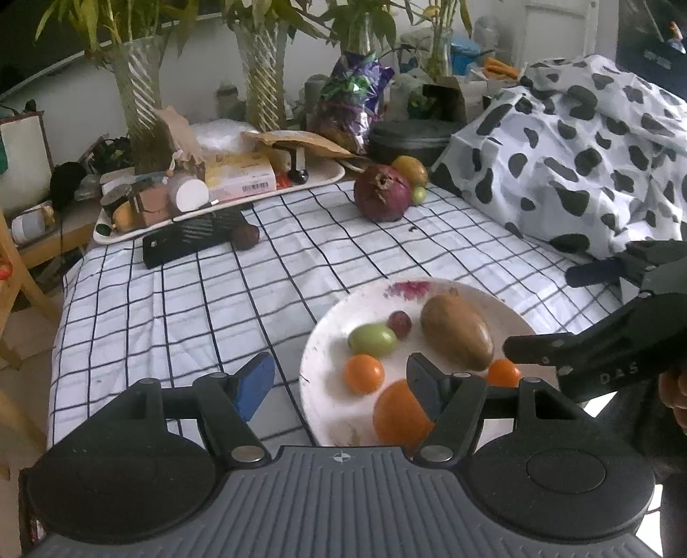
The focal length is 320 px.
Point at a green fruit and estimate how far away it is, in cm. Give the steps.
Location: (373, 340)
Endpoints: (349, 335), (396, 344)
Size in the image = √((396 − 349)² + (344 − 335)²) = 48 px
True size ≈ 3.8 cm
Distance from the camera = focal length × true size ÷ size in the image = 320 × 3.8 ÷ 48 = 25.3 cm
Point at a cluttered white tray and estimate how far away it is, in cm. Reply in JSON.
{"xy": [323, 171], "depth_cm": 52.9}
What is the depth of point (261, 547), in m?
0.04
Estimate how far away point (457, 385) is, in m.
0.10
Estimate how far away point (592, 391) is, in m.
0.10
